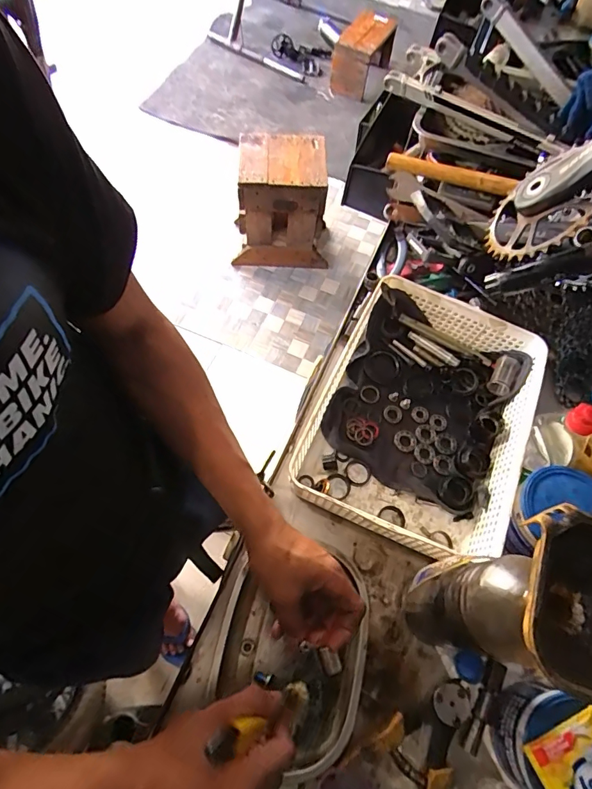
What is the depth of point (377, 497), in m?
0.532
